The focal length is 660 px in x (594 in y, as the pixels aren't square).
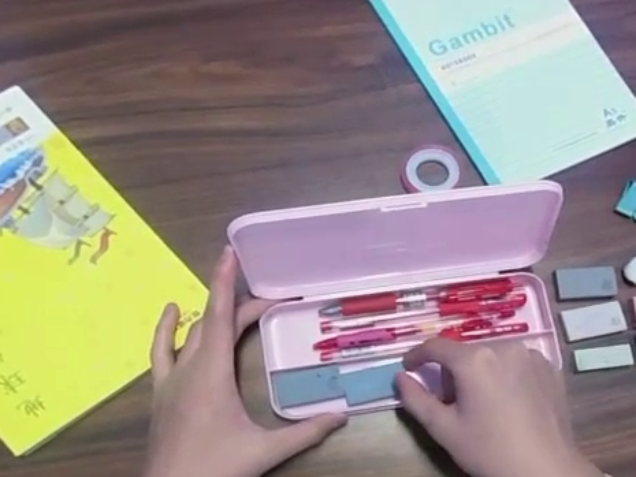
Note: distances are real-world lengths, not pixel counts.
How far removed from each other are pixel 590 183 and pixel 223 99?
0.29m

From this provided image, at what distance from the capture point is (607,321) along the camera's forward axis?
44.5cm

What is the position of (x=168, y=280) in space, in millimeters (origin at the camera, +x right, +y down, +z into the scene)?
(-102, 34, 481)

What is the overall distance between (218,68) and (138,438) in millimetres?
312

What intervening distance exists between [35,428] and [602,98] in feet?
1.60

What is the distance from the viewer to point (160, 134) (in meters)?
0.53

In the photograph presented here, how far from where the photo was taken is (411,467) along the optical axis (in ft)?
1.41

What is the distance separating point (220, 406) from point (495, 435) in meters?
0.16

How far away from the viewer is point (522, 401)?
340 millimetres

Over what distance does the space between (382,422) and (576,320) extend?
161 mm

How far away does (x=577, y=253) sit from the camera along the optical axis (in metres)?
0.47

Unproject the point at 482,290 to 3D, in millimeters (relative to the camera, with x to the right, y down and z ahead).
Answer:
(117, 40, 458)

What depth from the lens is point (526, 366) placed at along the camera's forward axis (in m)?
0.35

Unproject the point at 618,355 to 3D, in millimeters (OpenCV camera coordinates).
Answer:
(214, 91, 435)

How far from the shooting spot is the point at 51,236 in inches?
19.54

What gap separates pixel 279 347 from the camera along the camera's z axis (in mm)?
451

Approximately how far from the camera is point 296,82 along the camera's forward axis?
54.4 cm
